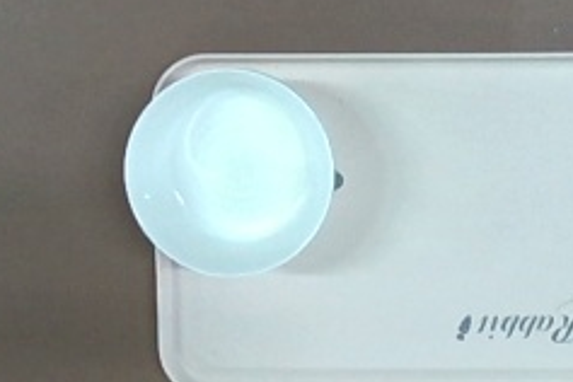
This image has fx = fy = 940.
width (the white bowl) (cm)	12.0
